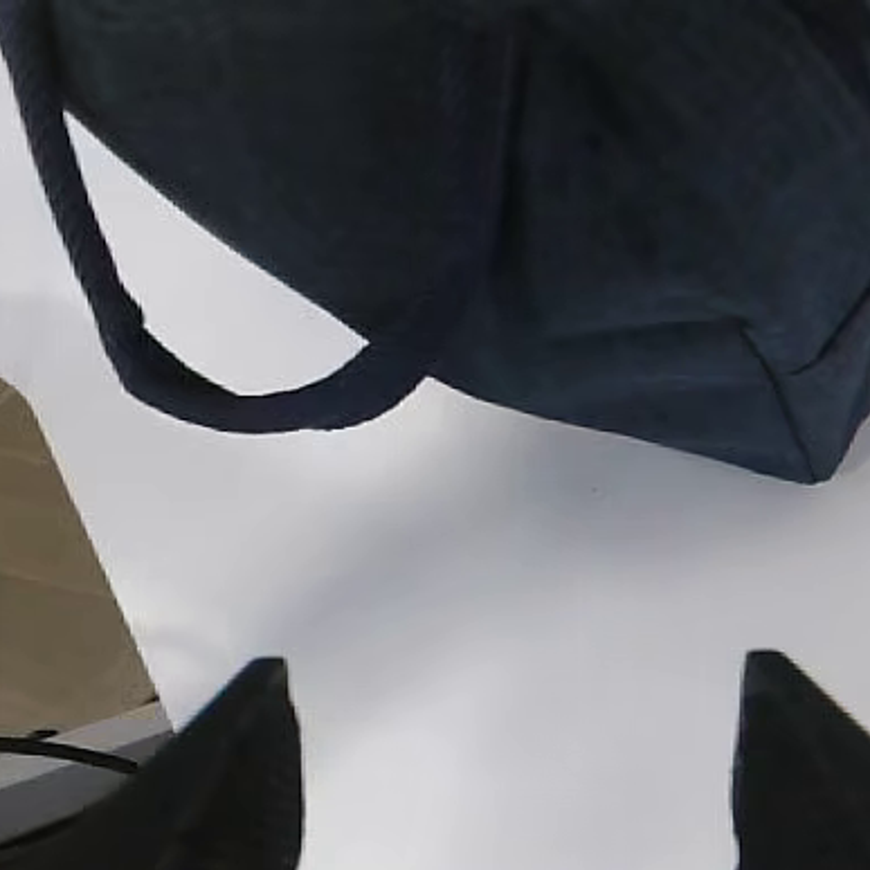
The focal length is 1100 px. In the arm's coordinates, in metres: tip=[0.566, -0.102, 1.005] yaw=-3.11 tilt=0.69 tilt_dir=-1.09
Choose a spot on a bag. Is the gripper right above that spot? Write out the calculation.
Bag: at (641, 219)
Where the gripper would land: (748, 710)
Gap right in the image ~ 0.000 m
Gap up in the image ~ 0.097 m
Image right, in the arm's axes = (cos(yaw), sin(yaw)) = (cos(-3.11), sin(-3.11)) = (-1.000, -0.032)
Image up, in the arm's axes = (-sin(yaw), cos(yaw)) = (0.032, -1.000)
Move = gap right * image right + gap up * image up = 0.000 * (-1.000, -0.032) + 0.097 * (0.032, -1.000) = (0.003, -0.097) m
Target = tip + move = (0.566, -0.102) + (0.003, -0.097) = (0.569, -0.199) m
Distance to move = sqrt(0.003**2 + (-0.097)**2) = 0.097 m
Lined up (within 0.02 m)? 0.097 >= 0.02, so no
